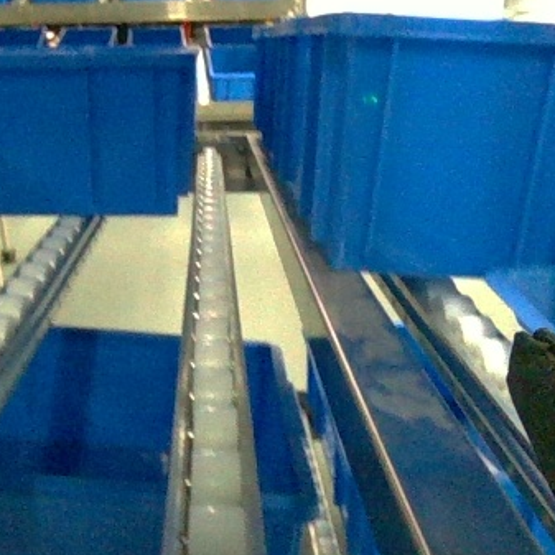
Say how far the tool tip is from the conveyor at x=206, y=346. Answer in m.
~0.318 m
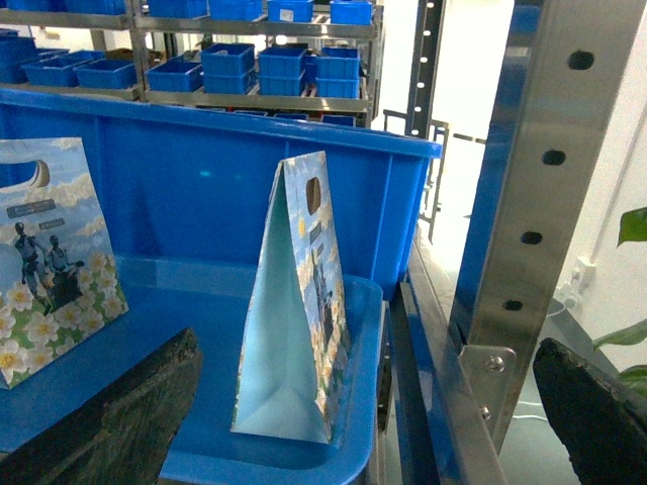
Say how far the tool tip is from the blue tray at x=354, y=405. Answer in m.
~0.132 m
